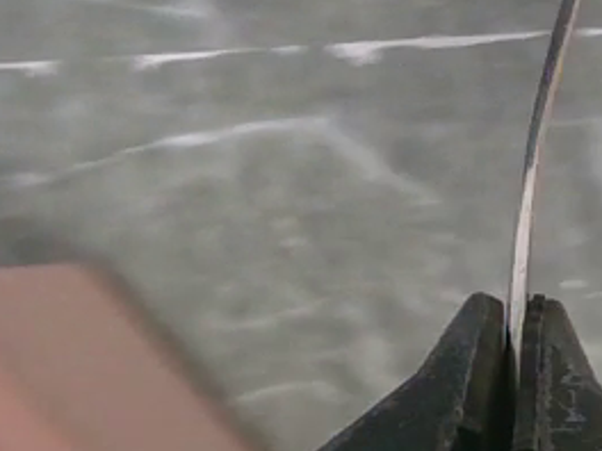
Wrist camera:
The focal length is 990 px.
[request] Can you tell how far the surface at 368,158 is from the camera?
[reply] 437mm
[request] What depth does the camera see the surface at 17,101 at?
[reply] 564mm
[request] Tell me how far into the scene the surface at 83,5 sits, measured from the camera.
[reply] 527mm
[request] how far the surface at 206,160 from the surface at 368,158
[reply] 91mm
